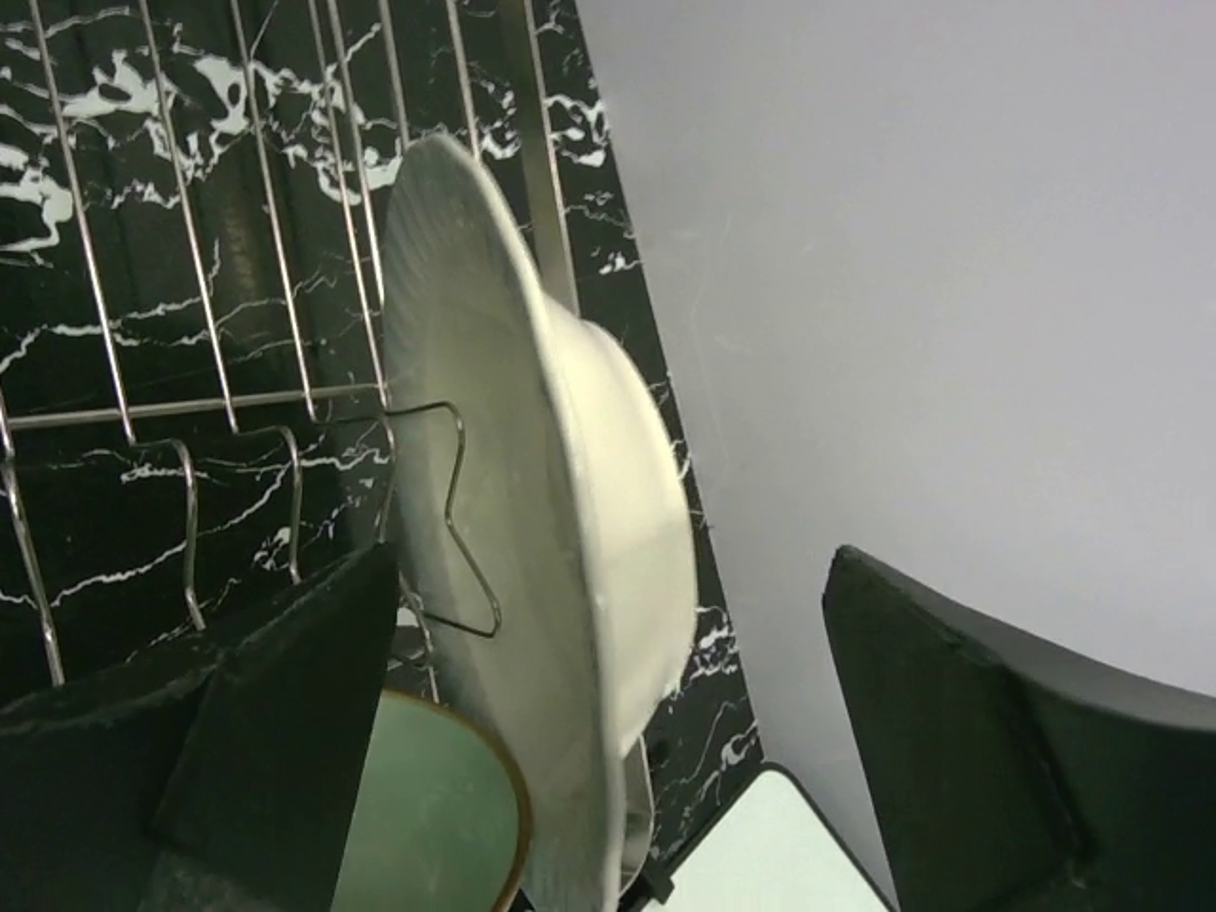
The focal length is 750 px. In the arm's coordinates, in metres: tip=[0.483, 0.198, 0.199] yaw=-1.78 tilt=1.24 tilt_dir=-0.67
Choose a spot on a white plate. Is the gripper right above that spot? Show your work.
White plate: at (572, 512)
Going straight down, the gripper lands at: (606, 561)
Gap right in the image ≈ -0.028 m
Gap up in the image ≈ 0.008 m
Image right, in the arm's axes = (cos(yaw), sin(yaw)) = (cos(-1.78), sin(-1.78)) = (-0.208, -0.978)
Image up, in the arm's axes = (-sin(yaw), cos(yaw)) = (0.978, -0.208)
Move = gap right × image right + gap up × image up = -0.028 × (-0.208, -0.978) + 0.008 × (0.978, -0.208) = (0.014, 0.026) m
New position = tip + move = (0.483, 0.198) + (0.014, 0.026) = (0.497, 0.224) m
Length of the move = √(0.014² + 0.026²) = 0.030 m
Lined up (within 0.02 m)? 0.030 ≥ 0.02, so no
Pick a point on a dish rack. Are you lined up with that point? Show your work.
Dish rack: at (331, 403)
Going straight down, the gripper lands at: (606, 561)
Gap right in the image ≈ 0.046 m (measured parallel to the ground, though from here the point appears left of the landing spot)
Gap up in the image ≈ 0.066 m
Image right, in the arm's axes = (cos(yaw), sin(yaw)) = (cos(-1.78), sin(-1.78)) = (-0.208, -0.978)
Image up, in the arm's axes = (-sin(yaw), cos(yaw)) = (0.978, -0.208)
Move = gap right × image right + gap up × image up = 0.046 × (-0.208, -0.978) + 0.066 × (0.978, -0.208) = (0.055, -0.059) m
New position = tip + move = (0.483, 0.198) + (0.055, -0.059) = (0.538, 0.139) m
Length of the move = √(0.055² + (-0.059)²) = 0.081 m
Lined up (within 0.02 m)? 0.081 ≥ 0.02, so no
